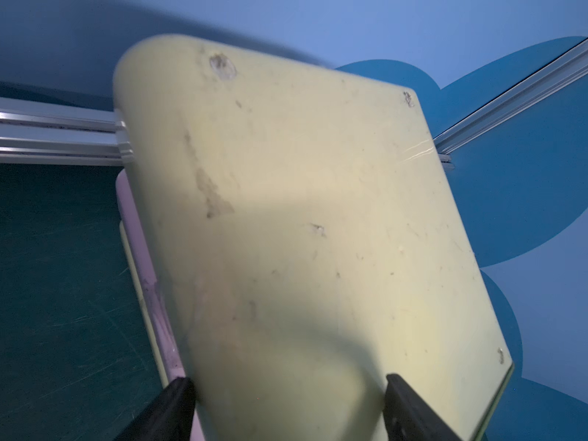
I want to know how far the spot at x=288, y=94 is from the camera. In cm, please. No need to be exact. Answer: 11 centimetres
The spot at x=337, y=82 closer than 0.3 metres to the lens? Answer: yes
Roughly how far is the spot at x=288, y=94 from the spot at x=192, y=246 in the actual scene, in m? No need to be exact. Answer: 0.07 metres
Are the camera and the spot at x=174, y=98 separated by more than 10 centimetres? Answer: no
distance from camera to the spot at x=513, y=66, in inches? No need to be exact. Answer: 16 inches
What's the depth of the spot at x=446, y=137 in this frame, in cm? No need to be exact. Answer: 55 centimetres
